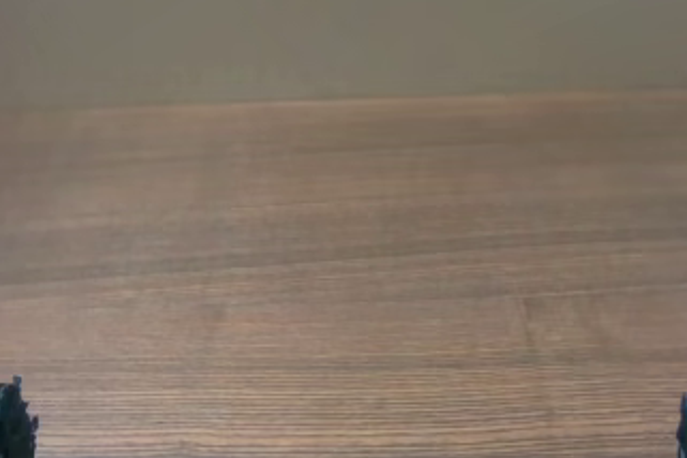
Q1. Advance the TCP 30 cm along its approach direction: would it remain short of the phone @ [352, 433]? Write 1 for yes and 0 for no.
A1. 0

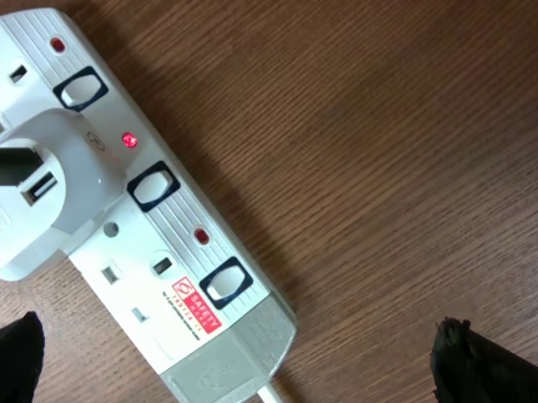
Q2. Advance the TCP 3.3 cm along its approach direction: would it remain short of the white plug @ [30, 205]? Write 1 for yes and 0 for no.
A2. 1

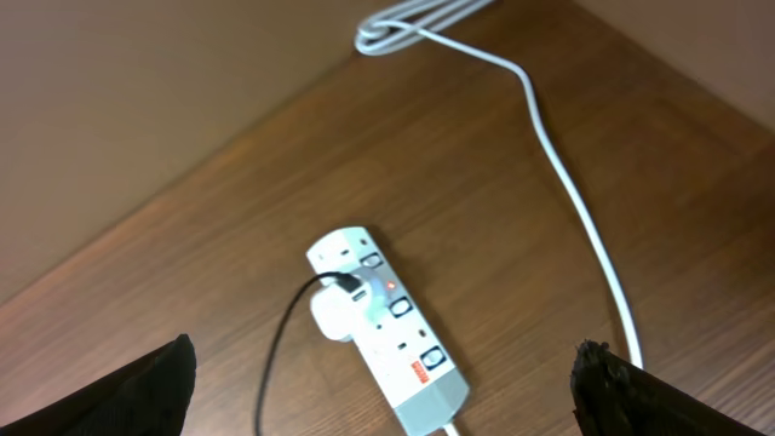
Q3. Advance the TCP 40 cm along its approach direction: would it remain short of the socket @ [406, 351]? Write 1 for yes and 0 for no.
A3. 0

